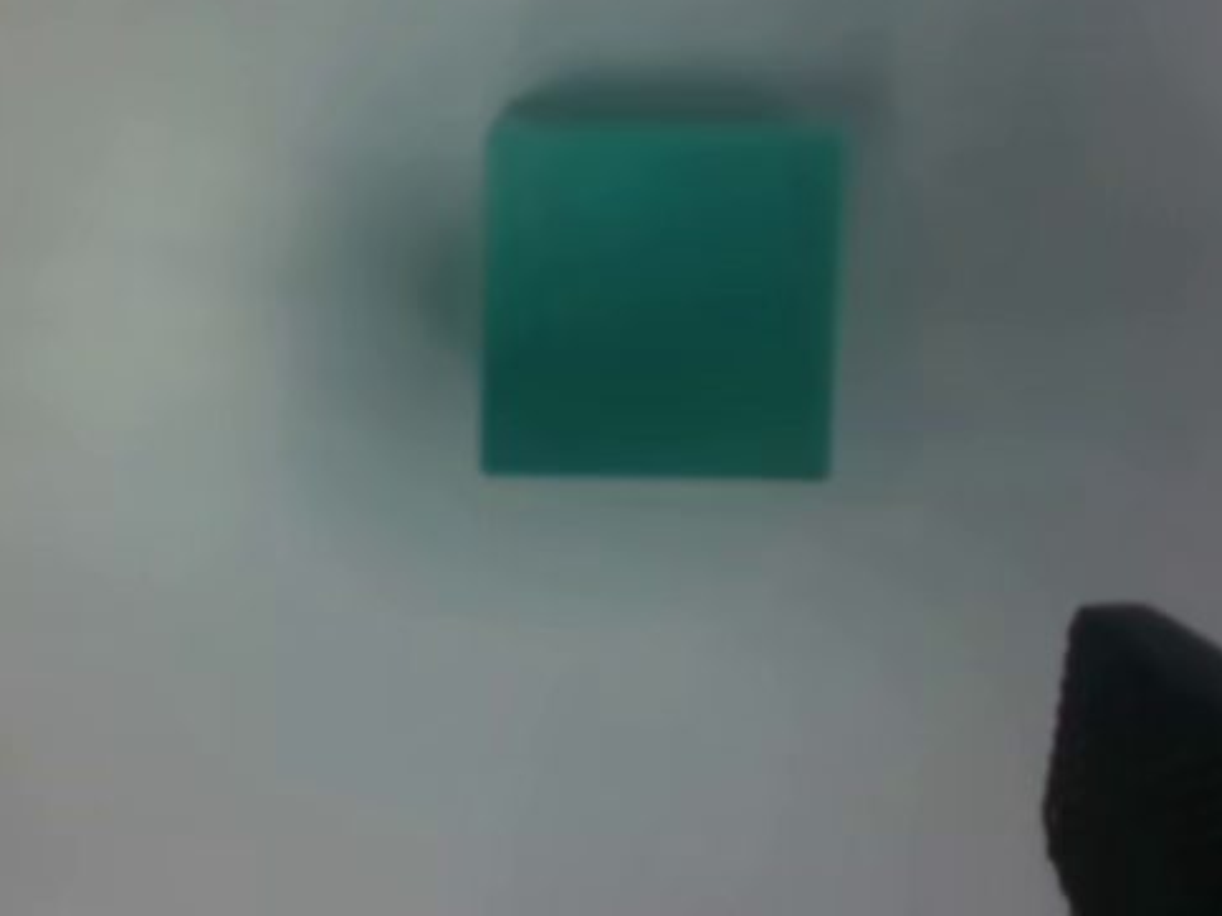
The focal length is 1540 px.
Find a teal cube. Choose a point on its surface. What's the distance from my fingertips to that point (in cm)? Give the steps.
Where the fingertips would meet: at (474, 694), depth ≈ 12.0 cm
Teal cube: at (659, 292), depth ≈ 17.0 cm
Forward = object depth - fingertip depth = 17.0 - 12.0 = 5.0 cm
Right of the fingertips ≈ 2.1 cm
Down from the fingertips ≈ -3.2 cm
Straight-line distance = √(forward² + right² + down²) = √(5.0² + 2.1² + (-3.2)²) = 6.3 cm
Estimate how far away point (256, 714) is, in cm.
21.6
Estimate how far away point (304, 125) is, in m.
0.20
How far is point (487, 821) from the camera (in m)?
0.22
